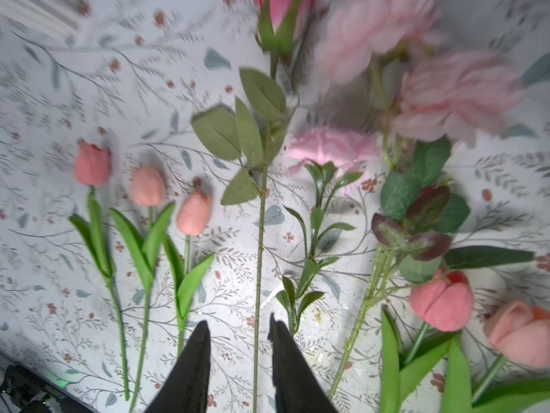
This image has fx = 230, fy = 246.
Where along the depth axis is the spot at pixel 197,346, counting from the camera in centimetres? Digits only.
7.6

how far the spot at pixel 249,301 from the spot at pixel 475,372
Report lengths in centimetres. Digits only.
20.8

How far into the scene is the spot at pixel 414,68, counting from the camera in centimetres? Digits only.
16.4

